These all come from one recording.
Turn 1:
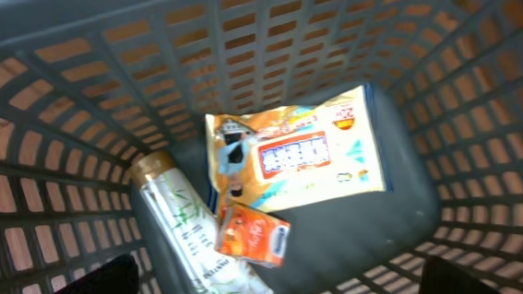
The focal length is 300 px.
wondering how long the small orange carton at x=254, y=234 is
I'd put the small orange carton at x=254, y=234 at 77 millimetres.
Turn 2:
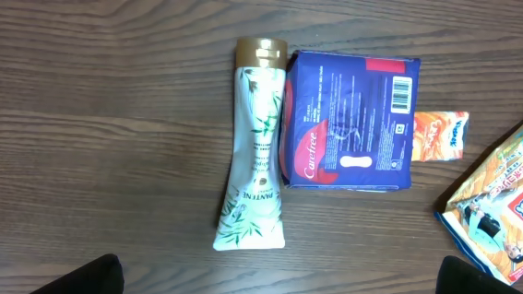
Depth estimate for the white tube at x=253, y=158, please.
I'd estimate 280 millimetres.
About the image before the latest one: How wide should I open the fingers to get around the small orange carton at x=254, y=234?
I'd estimate 53 millimetres.
